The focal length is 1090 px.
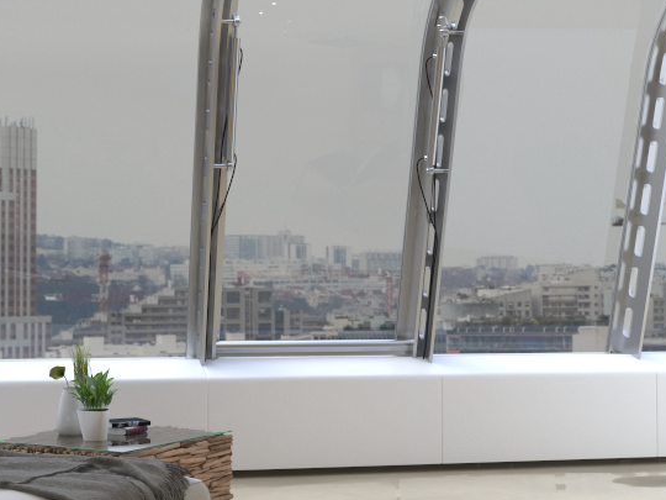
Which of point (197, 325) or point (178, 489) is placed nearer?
point (178, 489)

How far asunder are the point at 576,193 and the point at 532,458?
6.06ft

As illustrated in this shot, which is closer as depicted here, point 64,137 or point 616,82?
point 64,137

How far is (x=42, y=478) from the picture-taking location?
3.92 m

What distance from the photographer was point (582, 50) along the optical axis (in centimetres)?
745

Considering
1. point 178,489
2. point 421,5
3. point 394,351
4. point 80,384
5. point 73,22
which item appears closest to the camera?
point 178,489

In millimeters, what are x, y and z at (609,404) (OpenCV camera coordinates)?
(1853, 1038, 7502)

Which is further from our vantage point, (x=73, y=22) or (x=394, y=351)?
(x=394, y=351)

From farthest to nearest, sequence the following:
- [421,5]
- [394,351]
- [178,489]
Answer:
[394,351] → [421,5] → [178,489]

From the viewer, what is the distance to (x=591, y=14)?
7.32m

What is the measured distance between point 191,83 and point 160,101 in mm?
226

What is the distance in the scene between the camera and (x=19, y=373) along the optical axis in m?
6.58

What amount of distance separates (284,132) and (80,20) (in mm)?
1463

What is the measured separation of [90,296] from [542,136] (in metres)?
3.21

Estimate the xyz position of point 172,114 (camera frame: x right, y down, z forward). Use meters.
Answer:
(-1.02, -0.86, 6.86)

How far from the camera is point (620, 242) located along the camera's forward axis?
790cm

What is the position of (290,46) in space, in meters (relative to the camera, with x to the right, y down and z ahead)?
(-0.27, -1.29, 6.94)

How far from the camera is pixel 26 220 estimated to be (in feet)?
22.2

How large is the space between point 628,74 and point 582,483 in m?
2.77

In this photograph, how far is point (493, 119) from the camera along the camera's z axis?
7424mm

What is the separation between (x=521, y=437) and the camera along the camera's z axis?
7.32m

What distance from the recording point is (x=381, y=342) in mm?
7436

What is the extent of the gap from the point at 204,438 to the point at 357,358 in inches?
75.0
